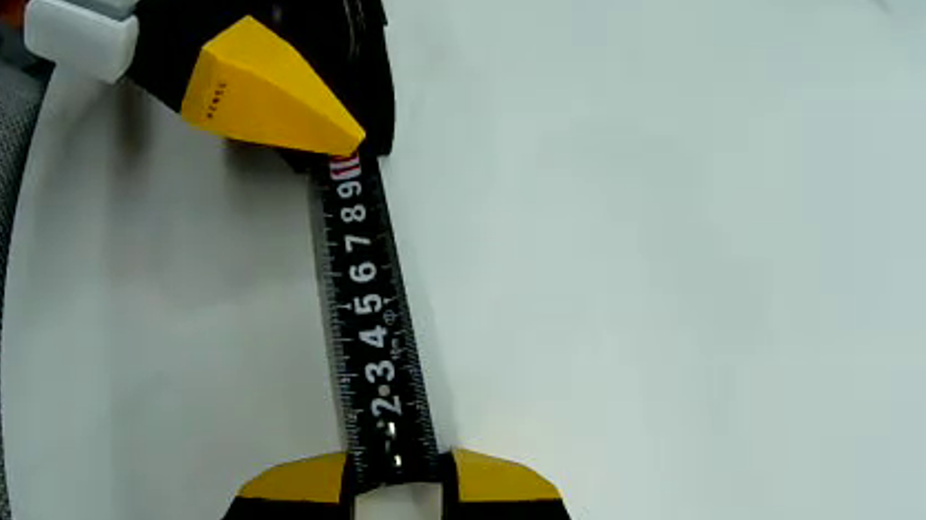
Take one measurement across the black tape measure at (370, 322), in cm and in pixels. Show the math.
Physical size ≈ 2.1 cm
Opposite edges: (329, 331), (410, 315)
Size in the image = √((410 - 329)² + (331 - 315)²) = 83 px
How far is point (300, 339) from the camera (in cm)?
14.4
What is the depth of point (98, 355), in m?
0.147
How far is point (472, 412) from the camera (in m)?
0.130
